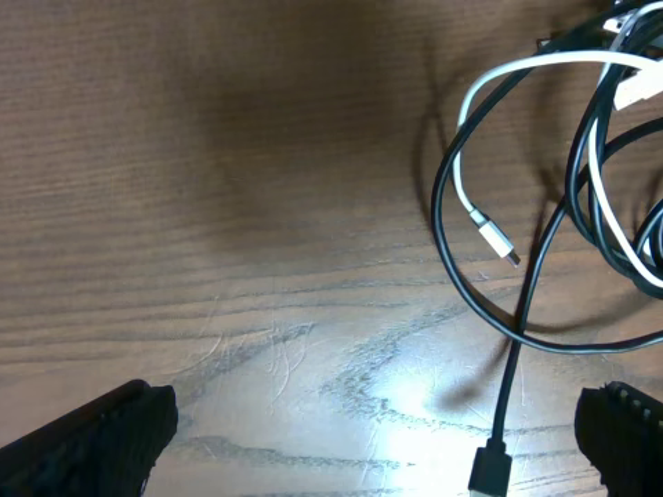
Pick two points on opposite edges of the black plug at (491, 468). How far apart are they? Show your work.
True size: about 1.7 cm
Edge pixels: (472, 466), (510, 471)
Apparent size = sqrt((510 - 472)^2 + (471 - 466)^2) = 38 px
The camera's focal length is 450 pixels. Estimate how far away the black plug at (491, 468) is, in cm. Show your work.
Distance from the camera = focal length * true size / apparent size = 450 * 1.7 / 38 = 20.1 cm
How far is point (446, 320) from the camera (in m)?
0.212
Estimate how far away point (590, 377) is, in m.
0.220
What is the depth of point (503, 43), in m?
0.203
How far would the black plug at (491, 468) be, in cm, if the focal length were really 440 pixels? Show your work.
Distance from the camera = focal length * true size / apparent size = 440 * 1.7 / 38 = 19.7 cm
